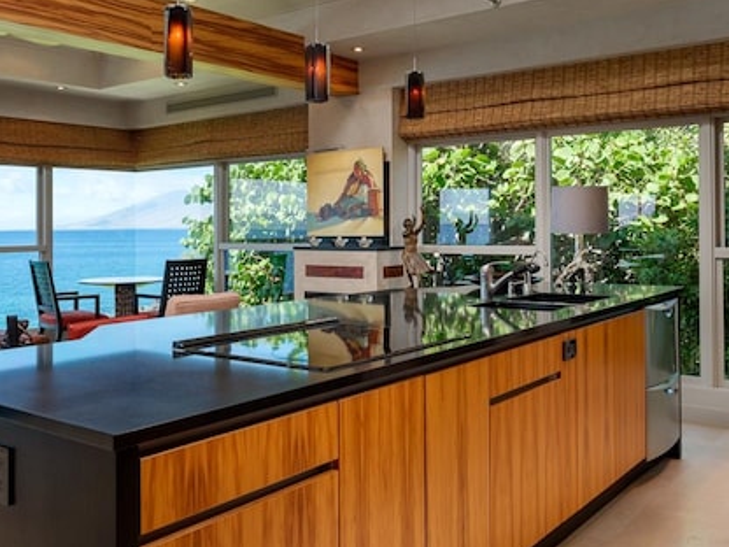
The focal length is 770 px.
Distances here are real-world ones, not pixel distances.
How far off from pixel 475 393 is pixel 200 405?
45.0 inches

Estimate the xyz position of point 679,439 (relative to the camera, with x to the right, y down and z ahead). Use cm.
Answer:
(171, 89, 448)

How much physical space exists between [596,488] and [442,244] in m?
3.13

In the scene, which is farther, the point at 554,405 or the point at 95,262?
the point at 95,262

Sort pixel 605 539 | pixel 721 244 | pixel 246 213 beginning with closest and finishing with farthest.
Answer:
pixel 605 539 < pixel 721 244 < pixel 246 213

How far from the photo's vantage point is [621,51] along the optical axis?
16.9 ft

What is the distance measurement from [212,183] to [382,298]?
4.81 m

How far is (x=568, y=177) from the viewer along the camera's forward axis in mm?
5749

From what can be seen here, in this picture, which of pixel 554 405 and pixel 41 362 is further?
pixel 554 405

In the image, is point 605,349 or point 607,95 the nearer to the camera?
point 605,349

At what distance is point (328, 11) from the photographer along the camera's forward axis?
571cm

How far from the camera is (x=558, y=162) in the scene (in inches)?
229

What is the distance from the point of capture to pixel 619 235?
563 cm

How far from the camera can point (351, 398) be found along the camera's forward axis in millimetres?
1986

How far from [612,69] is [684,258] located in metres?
1.35

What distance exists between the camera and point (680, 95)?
197 inches

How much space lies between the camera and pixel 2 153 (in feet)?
24.0

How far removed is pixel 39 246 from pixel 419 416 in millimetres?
6865

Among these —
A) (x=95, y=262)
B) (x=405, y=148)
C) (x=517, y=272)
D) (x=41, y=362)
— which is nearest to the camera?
(x=41, y=362)

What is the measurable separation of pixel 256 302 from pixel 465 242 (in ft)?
8.32

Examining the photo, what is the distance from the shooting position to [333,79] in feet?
19.7

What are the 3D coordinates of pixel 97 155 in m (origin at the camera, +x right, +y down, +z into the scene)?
(-2.92, -1.29, 8.18)

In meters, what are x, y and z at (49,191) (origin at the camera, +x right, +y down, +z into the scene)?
(-3.38, -0.87, 8.01)
